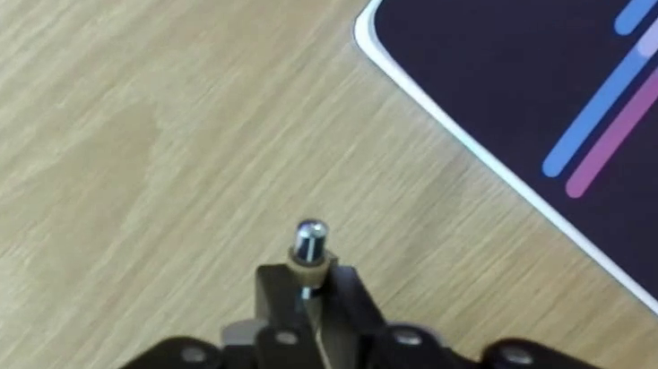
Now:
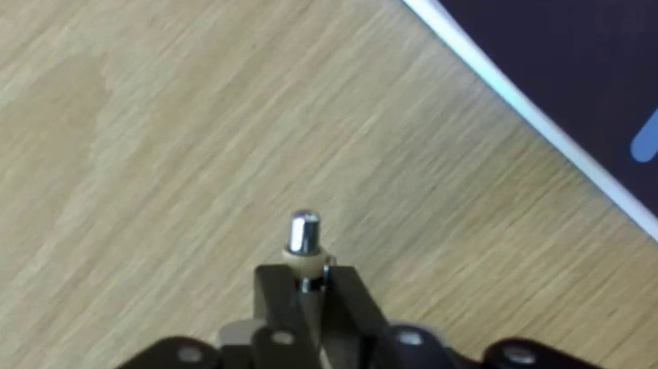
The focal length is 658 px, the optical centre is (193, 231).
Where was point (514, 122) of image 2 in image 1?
[457, 148]
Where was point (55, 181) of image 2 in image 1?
[119, 196]
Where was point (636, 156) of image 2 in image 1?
[547, 172]
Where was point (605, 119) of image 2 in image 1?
[522, 145]
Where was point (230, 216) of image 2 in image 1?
[248, 220]
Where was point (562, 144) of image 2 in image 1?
[493, 164]
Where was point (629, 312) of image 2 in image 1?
[550, 290]
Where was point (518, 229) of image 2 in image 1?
[463, 228]
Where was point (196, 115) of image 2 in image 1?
[223, 146]
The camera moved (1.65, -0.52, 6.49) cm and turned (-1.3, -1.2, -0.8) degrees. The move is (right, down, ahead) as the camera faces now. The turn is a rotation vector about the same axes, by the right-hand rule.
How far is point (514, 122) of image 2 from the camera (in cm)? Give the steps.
In image 1: (457, 148)
Lens distortion: small
Without the rotation = (457, 148) rotated by (1.3, 1.2, 0.8) degrees = (475, 136)
Parallax in x = 475 - 514 = -39 px
Pixels from centre = 475 - 193 = 282 px
Depth = (focal length × move right - pixels from centre × move ahead) / parallax = (658 × 1.65 - 282 × 6.49) / (-39) = (1085.7 - 1830.18) / (-39) = -744.48 / (-39) = 19.1 cm
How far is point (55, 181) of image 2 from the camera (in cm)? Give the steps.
In image 1: (119, 196)
Lens distortion: small
Without the rotation = (119, 196) rotated by (1.3, 1.2, 0.8) degrees = (133, 180)
Parallax in x = 133 - 55 = 78 px
Pixels from centre = 133 - 193 = -60 px
Depth = (focal length × move right - pixels from centre × move ahead) / parallax = (658 × 1.65 - (-60) × 6.49) / 78 = (1085.7 - (-389.4)) / 78 = 1475.1 / 78 = 18.9 cm
